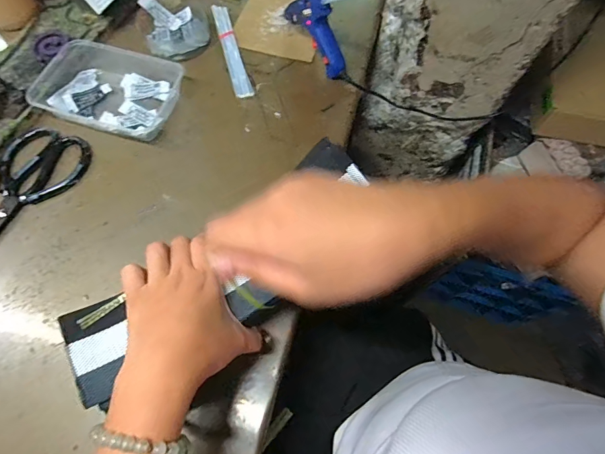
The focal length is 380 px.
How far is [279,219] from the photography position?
0.19 metres

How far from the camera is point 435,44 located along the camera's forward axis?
1.639 ft

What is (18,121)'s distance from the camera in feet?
1.51

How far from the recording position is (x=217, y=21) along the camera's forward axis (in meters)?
0.55

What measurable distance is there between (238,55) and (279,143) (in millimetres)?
155

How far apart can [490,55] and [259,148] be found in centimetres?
32.9

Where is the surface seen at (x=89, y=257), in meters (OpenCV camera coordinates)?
(-0.237, 0.032, 0.415)

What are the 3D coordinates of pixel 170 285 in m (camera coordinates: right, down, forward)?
(-0.104, 0.044, 0.294)

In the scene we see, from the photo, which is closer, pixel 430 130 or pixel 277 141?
pixel 277 141

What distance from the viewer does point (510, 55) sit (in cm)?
48.4

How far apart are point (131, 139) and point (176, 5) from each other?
0.24 meters

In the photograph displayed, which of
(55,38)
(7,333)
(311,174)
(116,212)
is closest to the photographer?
(311,174)

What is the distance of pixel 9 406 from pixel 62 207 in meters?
0.21

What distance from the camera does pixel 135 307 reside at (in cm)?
28.6

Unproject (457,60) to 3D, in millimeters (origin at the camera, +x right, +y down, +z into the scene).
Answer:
(212, -230, 509)

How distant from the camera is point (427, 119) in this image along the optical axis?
0.62 m

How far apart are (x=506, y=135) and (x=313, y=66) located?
16.61 inches

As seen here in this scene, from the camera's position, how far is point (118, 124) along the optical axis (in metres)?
0.47

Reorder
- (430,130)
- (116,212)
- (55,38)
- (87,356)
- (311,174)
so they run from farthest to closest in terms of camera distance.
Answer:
(430,130) → (55,38) → (116,212) → (87,356) → (311,174)

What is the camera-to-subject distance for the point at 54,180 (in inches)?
17.46

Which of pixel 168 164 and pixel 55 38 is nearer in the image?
pixel 168 164

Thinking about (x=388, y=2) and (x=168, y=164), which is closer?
(x=168, y=164)

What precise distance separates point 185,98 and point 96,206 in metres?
0.19
